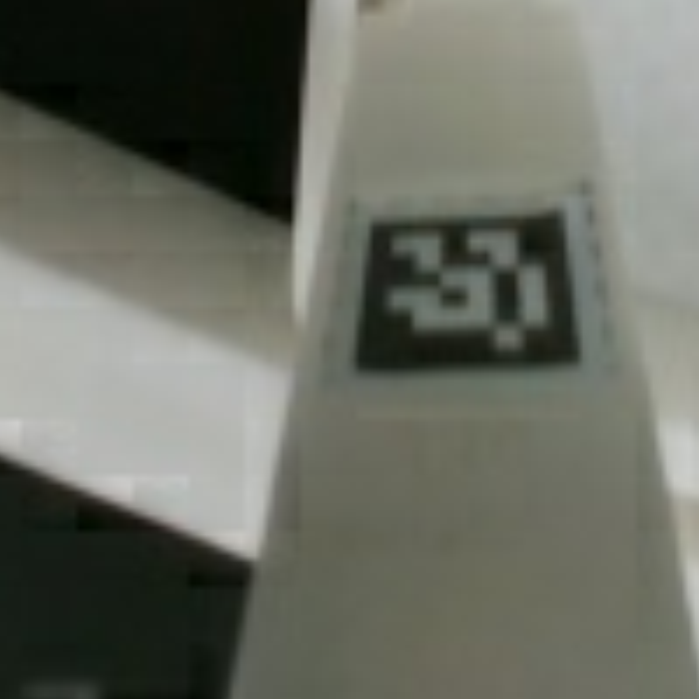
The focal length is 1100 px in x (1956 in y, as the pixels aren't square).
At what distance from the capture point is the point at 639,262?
0.633 ft

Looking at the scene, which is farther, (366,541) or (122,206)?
(122,206)

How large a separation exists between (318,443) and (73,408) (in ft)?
0.342

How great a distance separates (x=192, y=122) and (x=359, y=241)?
0.088 m

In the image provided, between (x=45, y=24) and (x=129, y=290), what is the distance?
36 mm

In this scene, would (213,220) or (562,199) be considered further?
(213,220)

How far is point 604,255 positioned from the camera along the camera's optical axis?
0.346ft

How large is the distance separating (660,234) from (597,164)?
0.078m

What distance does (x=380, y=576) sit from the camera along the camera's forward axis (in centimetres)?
7.3

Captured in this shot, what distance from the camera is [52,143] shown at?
0.631 ft

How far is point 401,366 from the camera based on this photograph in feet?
0.323

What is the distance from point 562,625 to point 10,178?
0.447 ft

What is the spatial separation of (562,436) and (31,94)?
139 millimetres

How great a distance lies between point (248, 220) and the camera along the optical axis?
195 millimetres

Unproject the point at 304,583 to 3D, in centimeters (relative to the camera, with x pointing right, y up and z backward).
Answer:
(-0.3, -0.8, -7.3)

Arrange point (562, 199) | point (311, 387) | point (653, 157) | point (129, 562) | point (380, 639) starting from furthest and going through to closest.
1. point (129, 562)
2. point (653, 157)
3. point (562, 199)
4. point (311, 387)
5. point (380, 639)

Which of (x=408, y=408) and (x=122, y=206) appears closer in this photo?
(x=408, y=408)

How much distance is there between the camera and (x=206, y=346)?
0.175m

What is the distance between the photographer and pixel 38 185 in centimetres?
18.5

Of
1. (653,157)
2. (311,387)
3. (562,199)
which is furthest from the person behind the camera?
(653,157)

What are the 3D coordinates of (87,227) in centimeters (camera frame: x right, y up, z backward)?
(-4.2, 1.1, -18.2)

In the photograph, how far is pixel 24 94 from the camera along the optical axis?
0.197 m

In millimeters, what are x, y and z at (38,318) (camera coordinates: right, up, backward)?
(-48, 3, -175)
